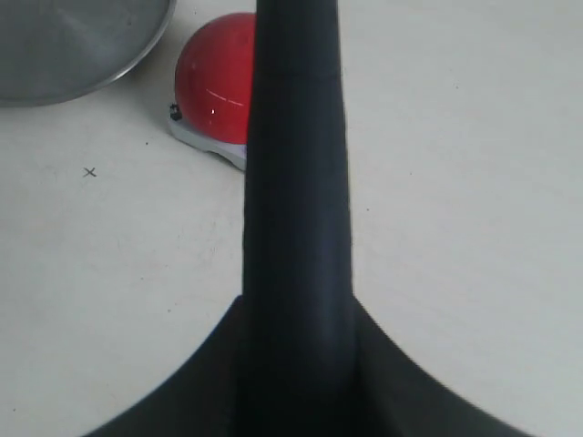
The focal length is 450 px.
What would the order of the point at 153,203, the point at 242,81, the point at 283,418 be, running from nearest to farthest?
the point at 283,418 → the point at 242,81 → the point at 153,203

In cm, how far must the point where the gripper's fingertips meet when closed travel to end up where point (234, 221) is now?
18.8

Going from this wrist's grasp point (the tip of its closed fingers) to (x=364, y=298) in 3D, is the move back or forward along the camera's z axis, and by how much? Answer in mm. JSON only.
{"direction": "forward", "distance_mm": 169}

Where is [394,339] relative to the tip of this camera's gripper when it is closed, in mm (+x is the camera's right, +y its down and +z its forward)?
(64, 52, 161)

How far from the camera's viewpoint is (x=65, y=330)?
0.279 m

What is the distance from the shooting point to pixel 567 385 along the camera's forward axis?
0.900 feet

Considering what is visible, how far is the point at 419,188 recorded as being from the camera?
31.4 centimetres

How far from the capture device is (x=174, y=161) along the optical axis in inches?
12.47

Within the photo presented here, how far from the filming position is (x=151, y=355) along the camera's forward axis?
275 mm

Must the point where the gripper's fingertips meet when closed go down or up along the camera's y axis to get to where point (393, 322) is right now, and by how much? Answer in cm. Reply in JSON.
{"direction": "down", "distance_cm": 4.3}

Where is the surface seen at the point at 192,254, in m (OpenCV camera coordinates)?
(-0.064, 0.035, 0.295)

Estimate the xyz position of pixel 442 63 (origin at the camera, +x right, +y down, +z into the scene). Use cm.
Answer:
(11.8, -10.7, 35.1)

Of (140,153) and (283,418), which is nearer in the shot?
(283,418)

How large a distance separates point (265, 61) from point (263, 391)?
0.197ft

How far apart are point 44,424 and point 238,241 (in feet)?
0.504

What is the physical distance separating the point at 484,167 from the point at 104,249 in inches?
10.49

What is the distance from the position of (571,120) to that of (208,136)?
26.6 cm

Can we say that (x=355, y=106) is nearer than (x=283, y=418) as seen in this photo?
No

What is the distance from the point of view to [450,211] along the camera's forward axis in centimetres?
30.9

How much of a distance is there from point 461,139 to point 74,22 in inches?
12.05

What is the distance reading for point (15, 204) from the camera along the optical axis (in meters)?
0.304

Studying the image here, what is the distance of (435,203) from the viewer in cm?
31.1

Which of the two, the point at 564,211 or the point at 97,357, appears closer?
the point at 97,357

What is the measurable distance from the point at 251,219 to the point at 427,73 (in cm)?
30.4

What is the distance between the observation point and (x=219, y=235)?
30.0 cm

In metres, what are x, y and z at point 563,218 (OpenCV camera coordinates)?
(0.186, 0.012, 0.309)

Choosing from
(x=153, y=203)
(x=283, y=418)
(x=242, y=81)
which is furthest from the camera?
(x=153, y=203)
